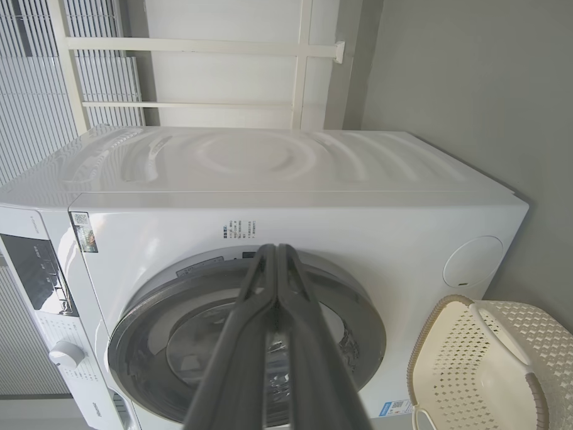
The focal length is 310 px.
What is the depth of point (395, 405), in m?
0.678
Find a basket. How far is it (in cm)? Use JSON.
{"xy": [485, 381], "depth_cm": 55.3}
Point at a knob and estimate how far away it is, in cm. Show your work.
Location: (65, 355)
Edge pixels: (52, 348), (80, 362)
Span in the image = √((80 - 52)² + (362 - 348)²) = 31 px
Actual span ≈ 5.0 cm
Depth = focal length · actual span / span in the image = 310 · 5.0 / 31 = 50.0 cm
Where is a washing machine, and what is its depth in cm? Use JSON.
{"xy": [135, 220], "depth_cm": 40.3}
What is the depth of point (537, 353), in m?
0.360
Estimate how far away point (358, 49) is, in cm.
99.8
